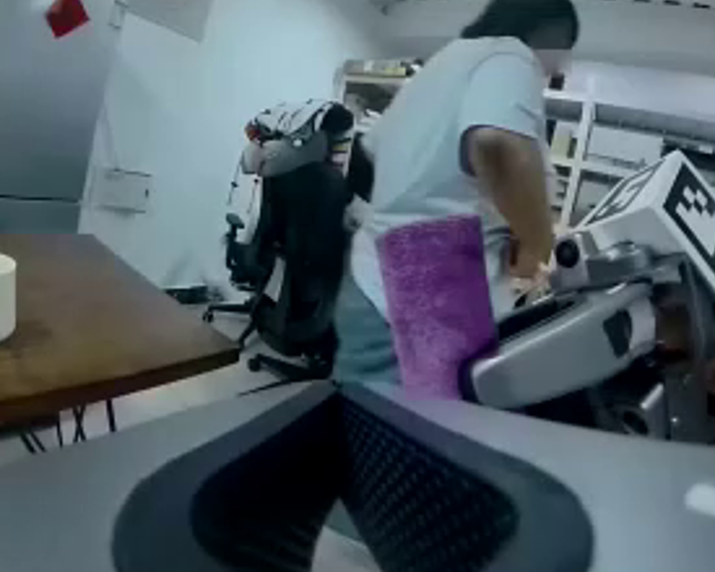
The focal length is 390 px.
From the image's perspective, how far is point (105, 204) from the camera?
1.822 meters

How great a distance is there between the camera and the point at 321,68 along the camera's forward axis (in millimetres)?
2902

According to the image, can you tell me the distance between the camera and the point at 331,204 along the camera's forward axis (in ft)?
4.329

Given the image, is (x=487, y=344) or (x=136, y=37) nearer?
(x=487, y=344)

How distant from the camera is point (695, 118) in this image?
1.907 meters

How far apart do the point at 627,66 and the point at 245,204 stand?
3279 mm

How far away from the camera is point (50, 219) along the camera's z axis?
131.2 centimetres

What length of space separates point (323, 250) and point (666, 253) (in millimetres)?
1259

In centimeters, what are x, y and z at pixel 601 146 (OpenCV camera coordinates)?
(193.0, -99.5, 268.2)

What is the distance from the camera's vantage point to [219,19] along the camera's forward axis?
1.908 meters

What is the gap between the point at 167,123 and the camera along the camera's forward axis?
1.943 meters

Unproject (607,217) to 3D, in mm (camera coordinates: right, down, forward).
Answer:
(156, -37, 223)

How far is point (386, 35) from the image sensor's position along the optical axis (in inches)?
136.64

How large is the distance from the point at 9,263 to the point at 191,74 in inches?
79.23

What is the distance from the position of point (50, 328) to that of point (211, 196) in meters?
2.117

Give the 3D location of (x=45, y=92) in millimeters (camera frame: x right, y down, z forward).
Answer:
(-1160, -658, 1077)

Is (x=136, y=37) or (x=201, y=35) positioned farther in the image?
(x=201, y=35)

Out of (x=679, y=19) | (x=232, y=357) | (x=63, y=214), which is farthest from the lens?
(x=679, y=19)

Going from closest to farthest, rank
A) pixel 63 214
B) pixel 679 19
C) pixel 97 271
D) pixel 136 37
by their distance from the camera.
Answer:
pixel 97 271
pixel 63 214
pixel 136 37
pixel 679 19

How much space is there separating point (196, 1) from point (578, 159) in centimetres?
257.2

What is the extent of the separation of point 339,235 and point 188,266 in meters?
1.502

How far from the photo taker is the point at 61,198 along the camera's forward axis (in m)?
1.317

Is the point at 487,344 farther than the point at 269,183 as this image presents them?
No
